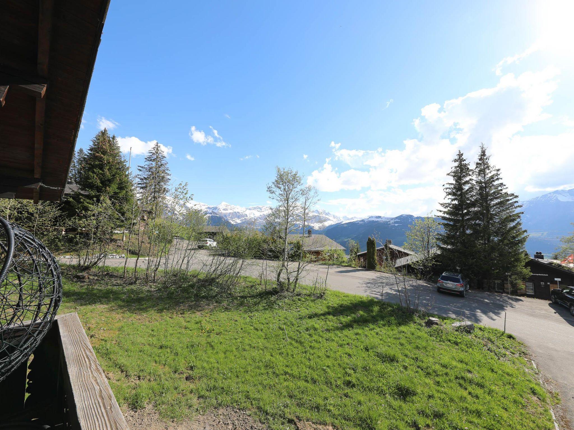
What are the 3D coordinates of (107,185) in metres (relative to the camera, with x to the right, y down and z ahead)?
(-15.23, -2.53, 18.02)

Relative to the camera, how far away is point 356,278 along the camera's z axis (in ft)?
54.3

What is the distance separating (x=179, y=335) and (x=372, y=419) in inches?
195

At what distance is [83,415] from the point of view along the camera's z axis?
1092mm

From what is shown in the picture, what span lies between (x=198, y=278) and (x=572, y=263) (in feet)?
94.8

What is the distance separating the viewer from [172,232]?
10.2 meters

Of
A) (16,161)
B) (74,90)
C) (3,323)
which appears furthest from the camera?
(3,323)

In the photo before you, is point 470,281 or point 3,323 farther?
point 470,281

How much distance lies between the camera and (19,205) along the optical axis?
874 centimetres

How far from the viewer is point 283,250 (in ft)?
33.5

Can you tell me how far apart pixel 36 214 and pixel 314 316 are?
42.2ft

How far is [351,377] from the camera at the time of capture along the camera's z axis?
4.53 meters

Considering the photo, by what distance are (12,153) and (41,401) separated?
8.41 ft

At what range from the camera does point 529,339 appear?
24.8ft

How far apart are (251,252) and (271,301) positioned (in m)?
2.59

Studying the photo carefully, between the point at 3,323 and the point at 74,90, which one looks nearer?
the point at 74,90

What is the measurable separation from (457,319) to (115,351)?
459 inches

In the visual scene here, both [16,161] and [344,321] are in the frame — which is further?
[344,321]

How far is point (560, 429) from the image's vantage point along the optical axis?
380 centimetres

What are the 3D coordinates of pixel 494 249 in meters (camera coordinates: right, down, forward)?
(15.96, 2.67, 16.38)

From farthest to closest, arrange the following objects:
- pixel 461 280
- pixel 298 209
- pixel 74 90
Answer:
1. pixel 461 280
2. pixel 298 209
3. pixel 74 90

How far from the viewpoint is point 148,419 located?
3182 mm

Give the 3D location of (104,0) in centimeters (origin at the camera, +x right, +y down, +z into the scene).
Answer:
(-115, -135, 134)
